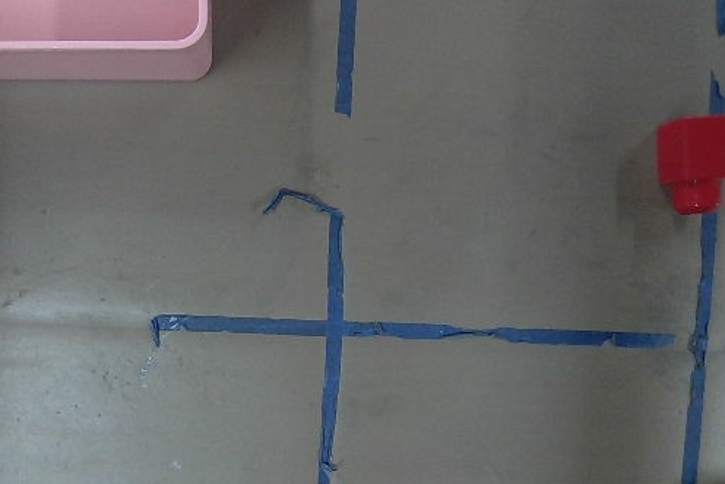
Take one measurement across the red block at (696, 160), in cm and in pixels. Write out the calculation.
Physical span ≈ 5.6 cm
Edge pixels: (696, 117), (696, 212)
Span in pixels = 212 − 117 = 95 px
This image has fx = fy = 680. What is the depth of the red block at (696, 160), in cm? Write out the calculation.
Distance from the camera = focal length × physical span / span in pixels = 680 × 5.6 / 95 = 40.1 cm
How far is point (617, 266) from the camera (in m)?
0.44
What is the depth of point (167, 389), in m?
0.44
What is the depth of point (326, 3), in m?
0.42
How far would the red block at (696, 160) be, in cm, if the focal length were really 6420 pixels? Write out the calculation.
Distance from the camera = focal length × physical span / span in pixels = 6420 × 5.6 / 95 = 378.4 cm
